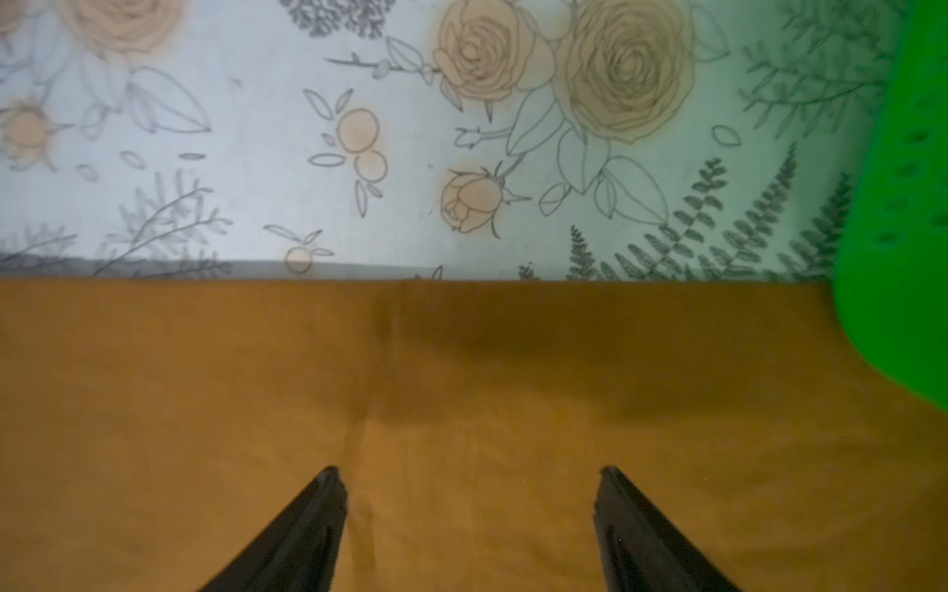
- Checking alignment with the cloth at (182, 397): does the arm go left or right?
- Left, no doubt.
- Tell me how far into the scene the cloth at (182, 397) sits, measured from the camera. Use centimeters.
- 11.3cm from the camera.
